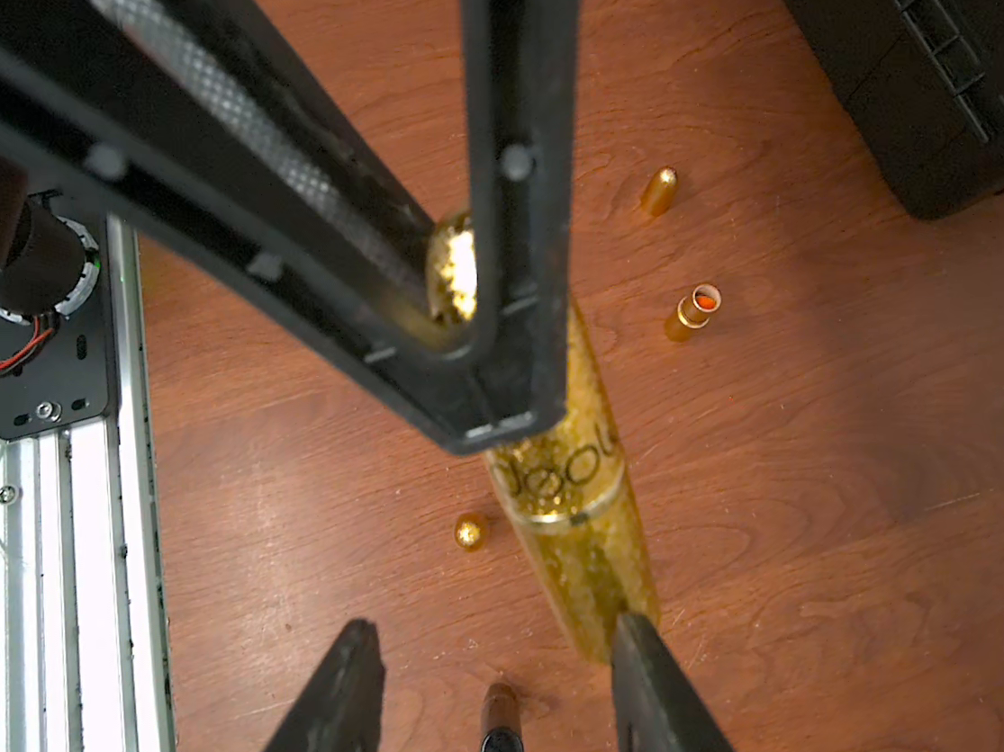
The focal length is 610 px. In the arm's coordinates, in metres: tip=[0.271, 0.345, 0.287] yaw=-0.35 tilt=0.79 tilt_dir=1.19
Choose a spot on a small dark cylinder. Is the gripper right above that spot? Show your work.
Small dark cylinder: at (504, 748)
Where the gripper would land: (493, 562)
Offset right in the picture ≈ 0.006 m
Offset up in the picture ≈ -0.068 m
Picture right, in the arm's axes = (cos(yaw), sin(yaw)) = (cos(-0.35), sin(-0.35)) = (0.939, -0.343)
Picture up, in the arm's axes = (-sin(yaw), cos(yaw)) = (0.343, 0.939)
Move = offset right · picture right + offset up · picture up = 0.006 · (0.939, -0.343) + (-0.068) · (0.343, 0.939) = (-0.018, -0.066) m
Goal = tip + move = (0.271, 0.345) + (-0.018, -0.066) = (0.253, 0.279) m
Length of the move = √((-0.018)² + (-0.066)²) = 0.068 m
Lined up (within 0.02 m)? 0.068 ≥ 0.02, so no
